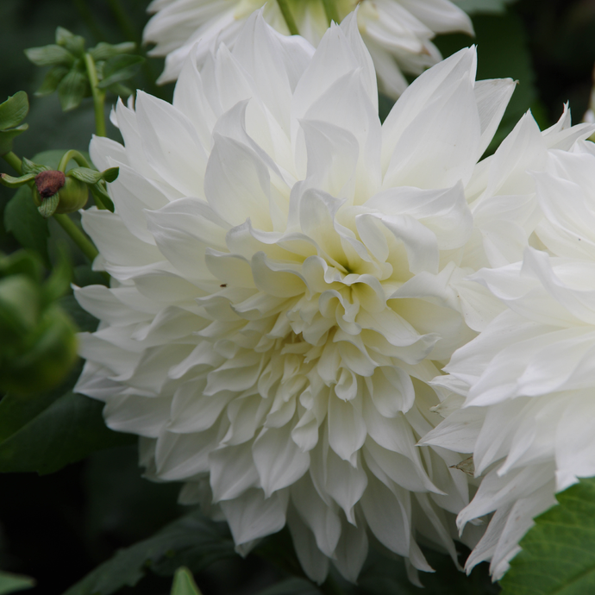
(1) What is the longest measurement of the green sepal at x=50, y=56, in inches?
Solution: 0.8
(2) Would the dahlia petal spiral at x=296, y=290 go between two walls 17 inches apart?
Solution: yes
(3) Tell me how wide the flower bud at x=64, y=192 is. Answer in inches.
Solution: 0.8
